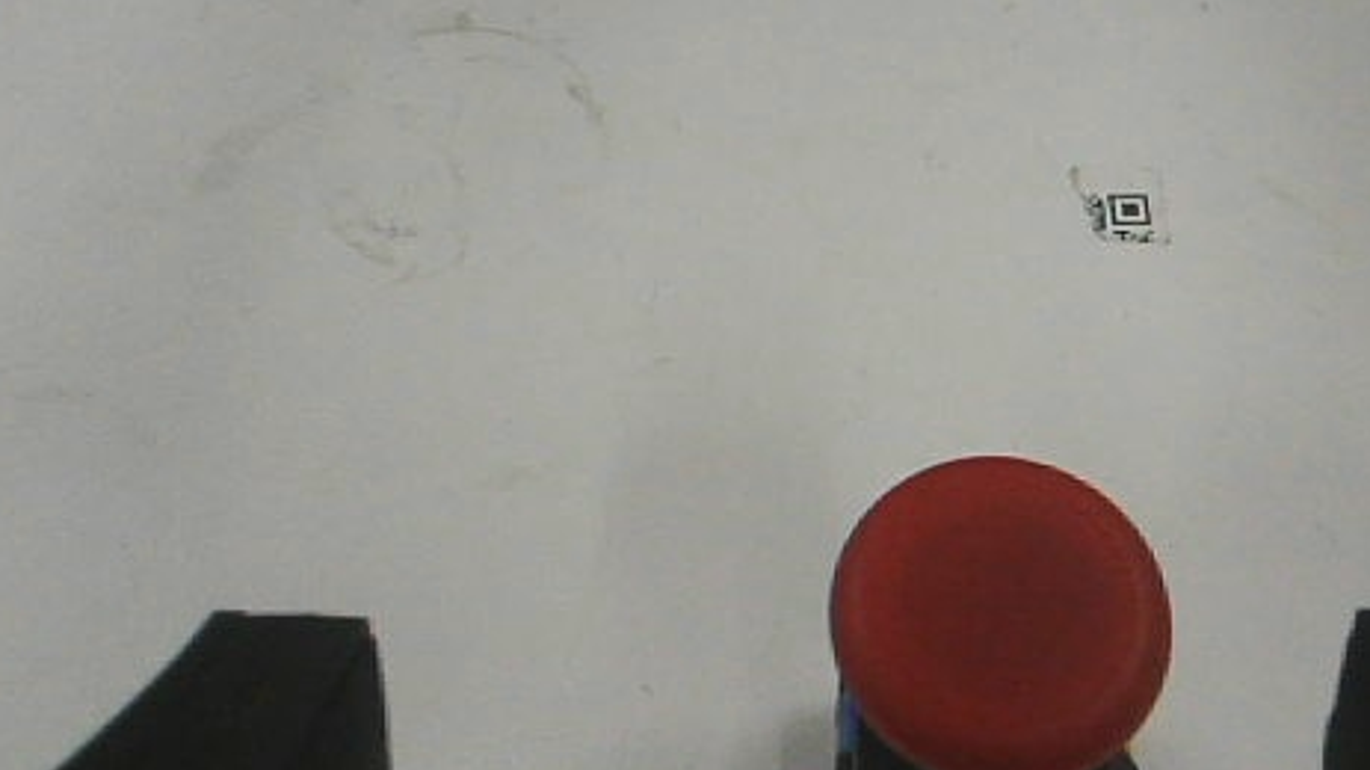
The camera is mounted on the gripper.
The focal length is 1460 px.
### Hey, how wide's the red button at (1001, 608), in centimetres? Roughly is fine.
4 centimetres

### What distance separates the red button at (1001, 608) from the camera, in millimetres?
164 millimetres

